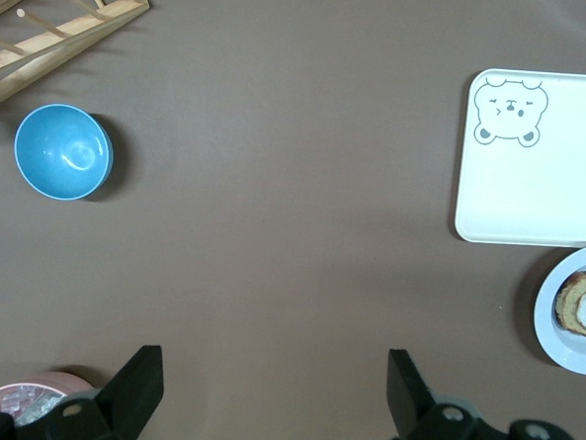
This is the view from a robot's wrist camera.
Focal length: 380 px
**Question:** From where this photo was taken, how far away is the surface at 205,48? A rough figure will do.
**Answer:** Roughly 23 inches.

**Question:** What distance is there between the surface at 542,272 and the surface at 205,48? A rough figure will do.
**Answer:** 25 inches or so.

**Question:** Give me the depth of the surface at 86,341. A rough figure will do.
**Answer:** That's 25 inches.

**Question:** What's the camera's distance to the surface at 542,272? A rough figure will do.
**Answer:** I'd say 24 inches.

**Question:** how far the surface at 480,4 from the surface at 266,124
A rough figure will do.
**Answer:** ~15 inches

**Question:** Checking: how far is the surface at 480,4 from my camera right now? A rough figure will do.
**Answer:** About 22 inches.

